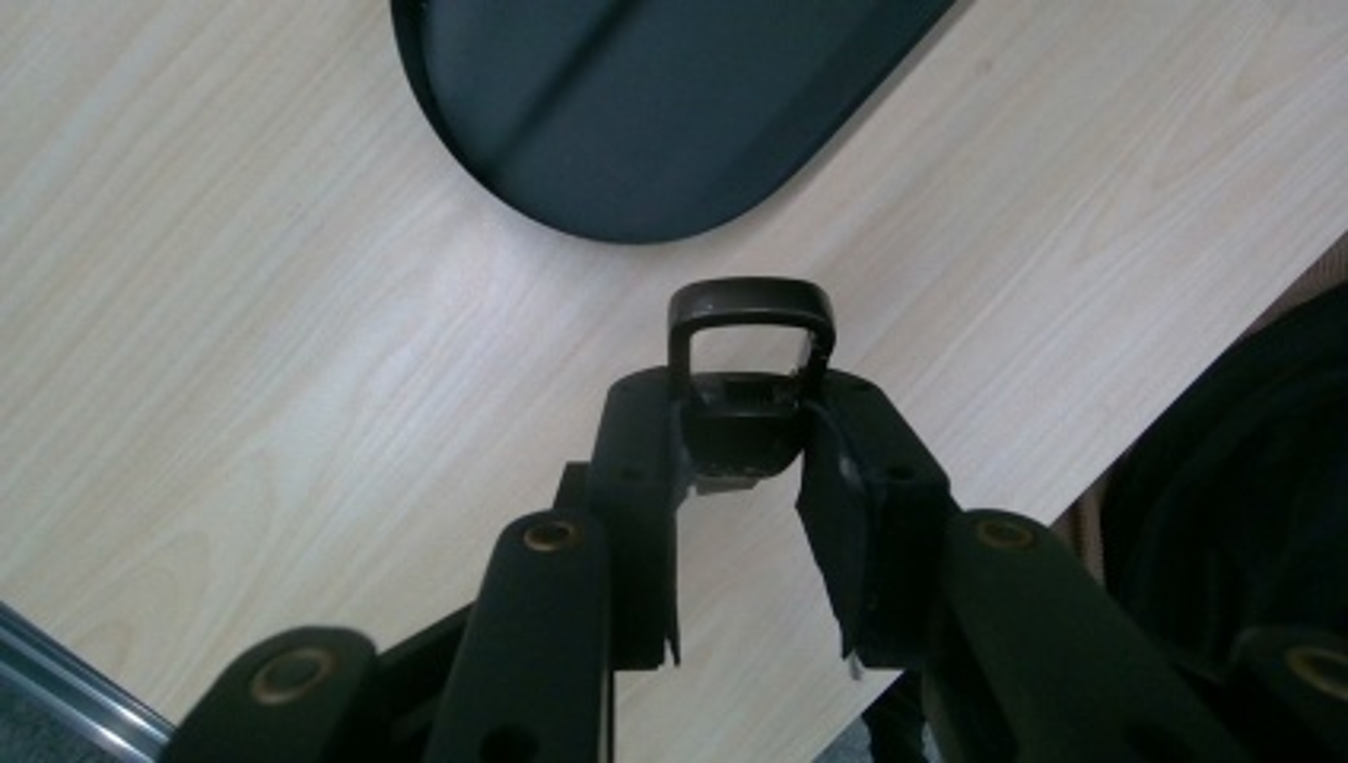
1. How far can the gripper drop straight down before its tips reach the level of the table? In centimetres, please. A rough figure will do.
15 cm
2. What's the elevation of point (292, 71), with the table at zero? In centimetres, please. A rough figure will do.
0 cm
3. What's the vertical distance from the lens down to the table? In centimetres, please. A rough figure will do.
26 cm
